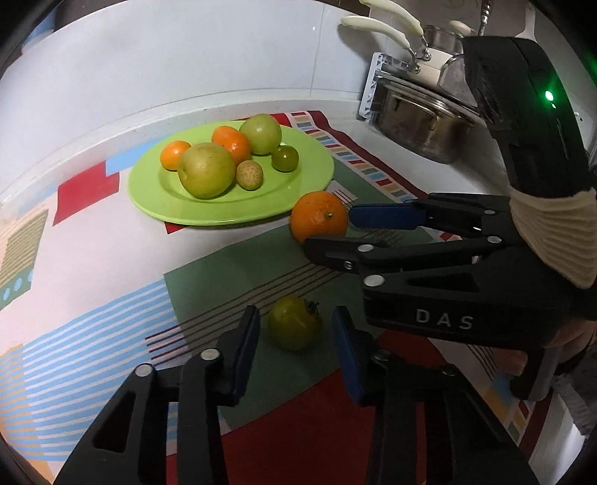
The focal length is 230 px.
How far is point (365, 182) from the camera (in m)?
0.248
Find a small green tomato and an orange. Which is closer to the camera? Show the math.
Small green tomato: at (294, 322), depth ≈ 10.9 cm
Orange: at (317, 214), depth ≈ 14.7 cm
Compare the depths: 10.9 < 14.7
Closer to the camera: small green tomato
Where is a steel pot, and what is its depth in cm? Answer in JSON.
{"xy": [417, 123], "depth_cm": 31.5}
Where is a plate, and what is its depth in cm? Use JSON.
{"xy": [156, 201], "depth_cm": 16.6}
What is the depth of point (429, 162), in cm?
34.6
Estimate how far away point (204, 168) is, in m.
0.160
